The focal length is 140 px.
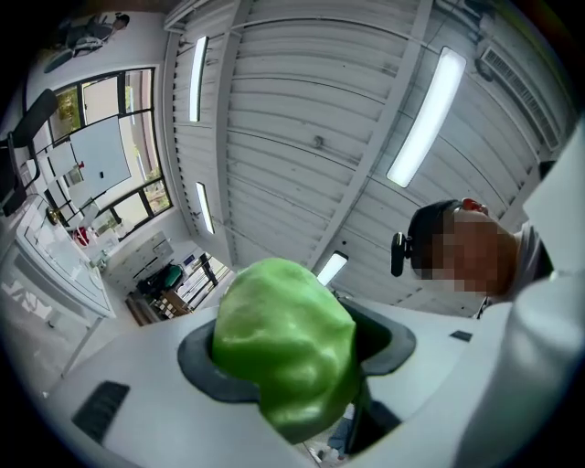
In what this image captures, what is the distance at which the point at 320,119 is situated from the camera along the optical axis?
3.793ft

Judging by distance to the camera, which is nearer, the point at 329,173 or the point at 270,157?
the point at 329,173

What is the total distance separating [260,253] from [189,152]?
2.679 metres

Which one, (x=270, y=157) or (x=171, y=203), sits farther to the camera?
(x=171, y=203)

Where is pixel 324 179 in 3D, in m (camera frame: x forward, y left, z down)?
(1.532, -0.339, -0.634)

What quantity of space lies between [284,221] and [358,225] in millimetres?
1107

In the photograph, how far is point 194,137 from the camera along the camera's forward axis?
6.271ft

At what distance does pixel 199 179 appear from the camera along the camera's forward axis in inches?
98.65

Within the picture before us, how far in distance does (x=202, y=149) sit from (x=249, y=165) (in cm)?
117.4

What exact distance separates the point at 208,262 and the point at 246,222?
4.840 metres

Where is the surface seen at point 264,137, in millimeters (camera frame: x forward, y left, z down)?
(1499, 378, -1204)

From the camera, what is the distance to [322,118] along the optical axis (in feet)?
3.754

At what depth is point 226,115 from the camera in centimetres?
142.5

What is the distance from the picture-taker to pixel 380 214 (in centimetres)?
147.3

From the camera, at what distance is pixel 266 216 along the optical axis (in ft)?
7.494

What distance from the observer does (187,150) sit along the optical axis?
2.159 m

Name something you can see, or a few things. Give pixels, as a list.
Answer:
- vegetable (273, 338)

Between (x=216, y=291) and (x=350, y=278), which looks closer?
(x=350, y=278)
